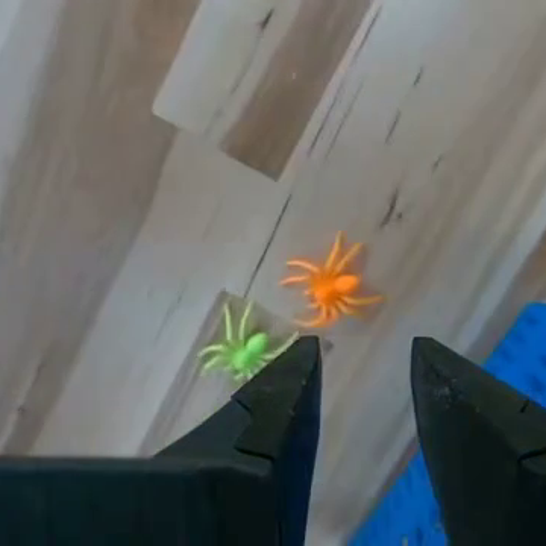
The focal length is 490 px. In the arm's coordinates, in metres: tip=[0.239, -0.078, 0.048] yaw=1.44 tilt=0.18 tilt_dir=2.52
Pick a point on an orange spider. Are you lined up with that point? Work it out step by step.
Orange spider: pixel (326, 284)
Where the gripper would land: (342, 300)
Gap right in the picture ~ -0.006 m
Gap up in the picture ~ 0.006 m
Picture right, in the arm's axes = (cos(yaw), sin(yaw)) = (cos(1.44), sin(1.44)) = (0.130, 0.991)
Picture up, in the arm's axes = (-sin(yaw), cos(yaw)) = (-0.991, 0.130)
Move = gap right * picture right + gap up * picture up = -0.006 * (0.130, 0.991) + 0.006 * (-0.991, 0.130) = (-0.007, -0.005) m
Target = tip + move = (0.239, -0.078) + (-0.007, -0.005) = (0.232, -0.083) m
Length of the move = sqrt((-0.007)**2 + (-0.005)**2) = 0.009 m
Lined up (within 0.02 m)? 0.009 < 0.02, so yes
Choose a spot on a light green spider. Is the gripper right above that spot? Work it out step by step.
Light green spider: pixel (235, 352)
Where the gripper would land: (342, 300)
Gap right in the picture ~ -0.037 m
Gap up in the picture ~ -0.018 m
Picture right, in the arm's axes = (cos(yaw), sin(yaw)) = (cos(1.44), sin(1.44)) = (0.130, 0.991)
Picture up, in the arm's axes = (-sin(yaw), cos(yaw)) = (-0.991, 0.130)
Move = gap right * picture right + gap up * picture up = -0.037 * (0.130, 0.991) + (-0.018) * (-0.991, 0.130) = (0.013, -0.039) m
Target = tip + move = (0.239, -0.078) + (0.013, -0.039) = (0.252, -0.117) m
Length of the move = sqrt(0.013**2 + (-0.039)**2) = 0.041 m
Lined up (within 0.02 m)? 0.041 >= 0.02, so no
